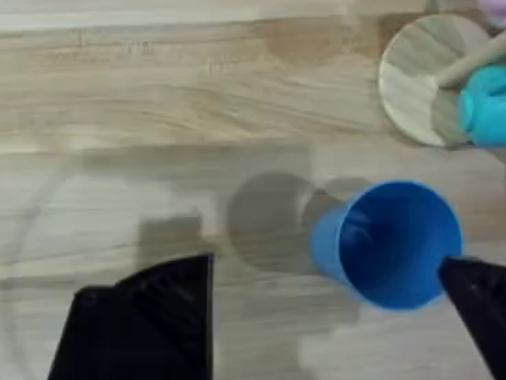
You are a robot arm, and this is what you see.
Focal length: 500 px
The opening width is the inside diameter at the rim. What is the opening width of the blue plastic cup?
~7 centimetres.
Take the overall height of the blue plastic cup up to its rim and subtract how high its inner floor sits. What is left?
~10 centimetres.
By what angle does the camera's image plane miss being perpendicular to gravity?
~9°.
